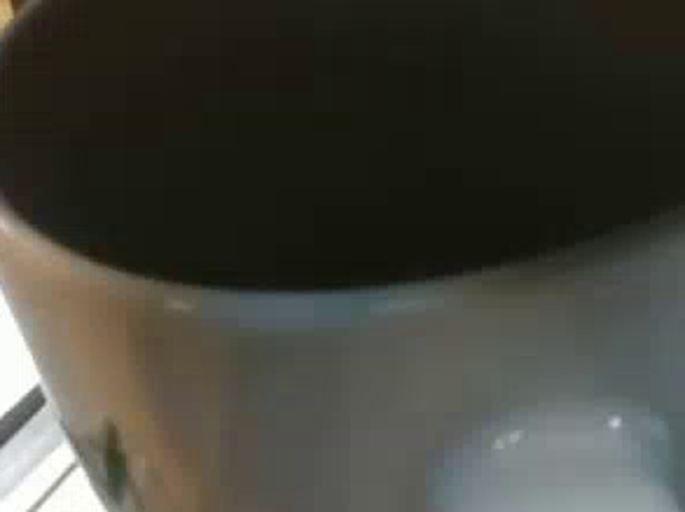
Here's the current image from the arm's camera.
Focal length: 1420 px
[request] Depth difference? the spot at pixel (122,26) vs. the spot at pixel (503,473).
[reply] about 3.1 centimeters
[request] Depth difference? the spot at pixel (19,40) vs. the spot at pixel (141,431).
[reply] about 2.3 centimeters
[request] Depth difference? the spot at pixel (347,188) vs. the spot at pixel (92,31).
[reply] about 2.4 centimeters
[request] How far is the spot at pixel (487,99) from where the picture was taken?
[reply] about 16.1 centimeters
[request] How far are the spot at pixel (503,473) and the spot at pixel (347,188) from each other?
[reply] about 6.0 centimeters
